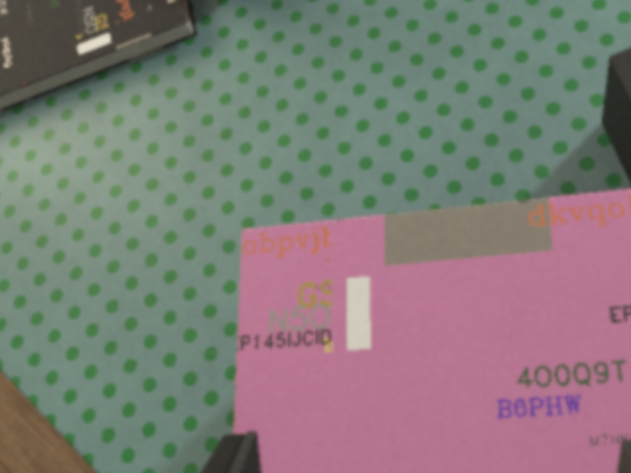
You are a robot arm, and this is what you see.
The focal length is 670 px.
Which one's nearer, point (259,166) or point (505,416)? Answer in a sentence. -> For point (259,166) versus point (505,416), closer to the camera is point (505,416).
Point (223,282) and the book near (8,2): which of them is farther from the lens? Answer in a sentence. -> Between point (223,282) and the book near (8,2), the more distant from the lens is the book near (8,2).
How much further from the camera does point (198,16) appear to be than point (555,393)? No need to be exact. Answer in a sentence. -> Relative to point (555,393), point (198,16) is further back by 213 mm.
